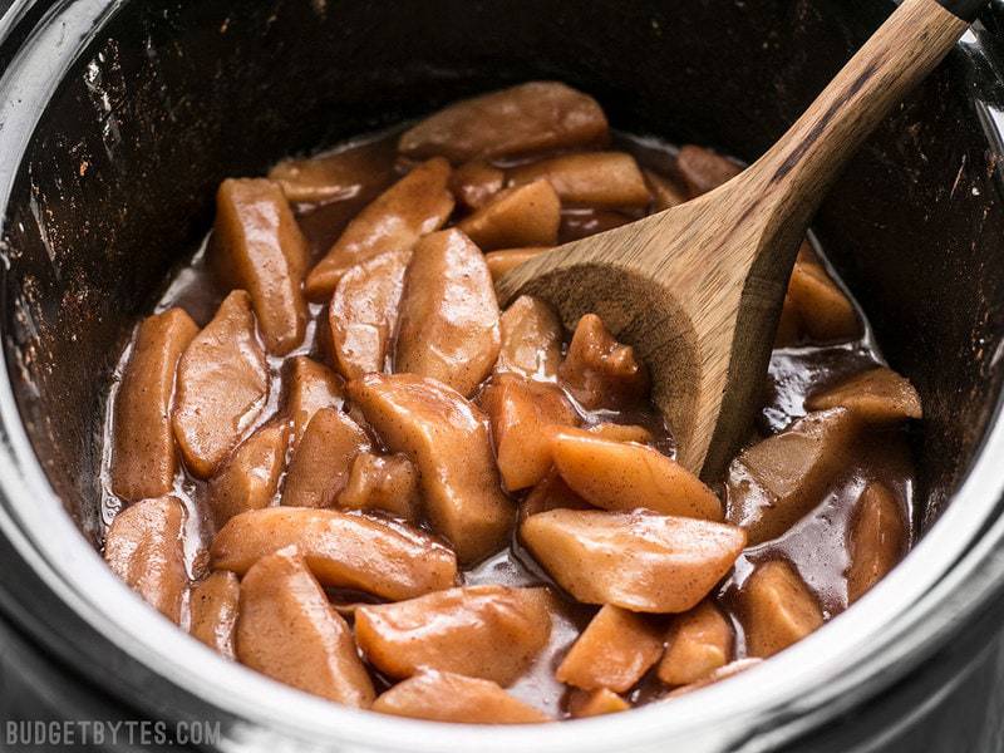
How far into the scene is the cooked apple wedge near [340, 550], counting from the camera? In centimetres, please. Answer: 51.1 centimetres
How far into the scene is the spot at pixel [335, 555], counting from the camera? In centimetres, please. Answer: 51.0 centimetres
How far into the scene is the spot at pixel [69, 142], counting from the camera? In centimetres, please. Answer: 55.6 centimetres
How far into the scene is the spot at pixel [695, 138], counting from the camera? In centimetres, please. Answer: 67.1 centimetres
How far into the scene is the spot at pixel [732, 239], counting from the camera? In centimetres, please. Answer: 54.7 centimetres
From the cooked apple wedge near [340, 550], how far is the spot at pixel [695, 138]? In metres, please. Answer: 0.230 metres
